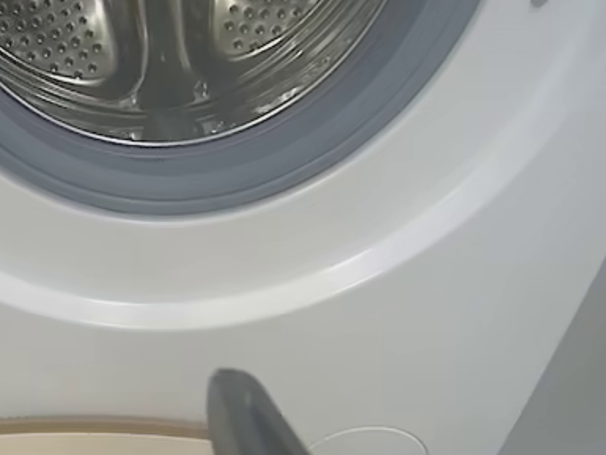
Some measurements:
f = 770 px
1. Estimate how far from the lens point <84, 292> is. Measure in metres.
0.489 metres.
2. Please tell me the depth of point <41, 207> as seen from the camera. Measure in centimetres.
45.2 centimetres.
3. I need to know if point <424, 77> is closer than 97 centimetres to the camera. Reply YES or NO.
YES.
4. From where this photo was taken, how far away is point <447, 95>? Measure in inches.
18.7 inches.
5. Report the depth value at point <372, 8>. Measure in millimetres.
464 millimetres.
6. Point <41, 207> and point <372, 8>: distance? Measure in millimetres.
218 millimetres.
